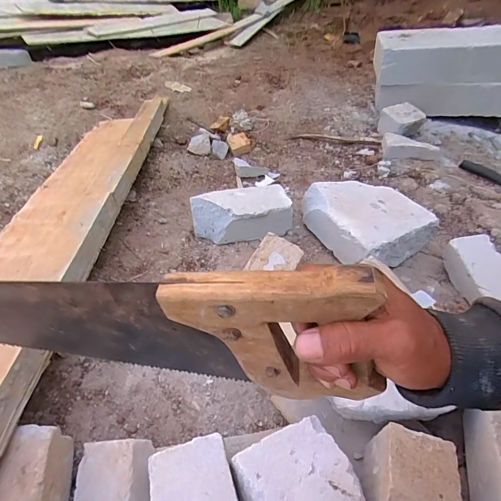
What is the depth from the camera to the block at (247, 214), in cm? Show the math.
Opposite edges: (192, 221), (292, 208)
Real span parallel to the image plane ≈ 21.0 cm
Span in the image = √((292 - 192)² + (221 - 208)²) = 101 px
Focal length ≈ 360 px
Depth = focal length · real span / span in the image = 360 · 21.0 / 101 = 74.9 cm
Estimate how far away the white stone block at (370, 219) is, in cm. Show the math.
Opposite edges: (301, 209), (439, 222)
Real span parallel to the image plane ≈ 29.0 cm
Span in the image = √((439 - 301)² + (222 - 209)²) = 139 px
Depth = focal length · real span / span in the image = 360 · 29.0 / 139 = 75.1 cm
